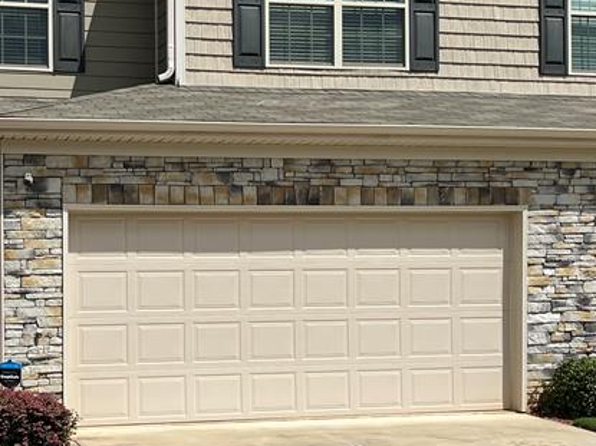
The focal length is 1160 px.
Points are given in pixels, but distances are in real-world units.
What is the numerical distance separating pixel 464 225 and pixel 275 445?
358 cm

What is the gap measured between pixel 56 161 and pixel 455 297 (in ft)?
15.0

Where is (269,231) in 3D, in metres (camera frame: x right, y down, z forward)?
(-0.31, 0.09, 12.09)

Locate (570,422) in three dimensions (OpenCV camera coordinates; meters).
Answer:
(2.81, 2.07, 12.27)

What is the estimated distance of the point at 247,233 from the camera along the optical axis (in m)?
12.0

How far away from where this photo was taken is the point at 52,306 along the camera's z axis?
36.4ft

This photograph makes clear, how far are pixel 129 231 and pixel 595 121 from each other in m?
5.21

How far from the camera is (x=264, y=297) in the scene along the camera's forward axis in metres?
12.1

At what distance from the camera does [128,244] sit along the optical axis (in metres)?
11.6

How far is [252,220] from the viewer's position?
12.0 m

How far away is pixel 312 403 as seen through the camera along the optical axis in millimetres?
12231

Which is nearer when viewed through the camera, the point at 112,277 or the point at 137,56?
the point at 112,277

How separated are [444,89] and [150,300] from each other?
4.60m

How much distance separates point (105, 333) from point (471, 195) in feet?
13.7

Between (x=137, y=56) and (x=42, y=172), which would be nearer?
(x=42, y=172)

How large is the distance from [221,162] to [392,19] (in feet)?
11.0

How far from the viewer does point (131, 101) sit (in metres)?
12.0

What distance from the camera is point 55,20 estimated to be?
1375 cm

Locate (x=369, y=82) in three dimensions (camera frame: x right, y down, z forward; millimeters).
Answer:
(823, -1639, 13715)

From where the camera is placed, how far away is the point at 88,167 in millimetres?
11280
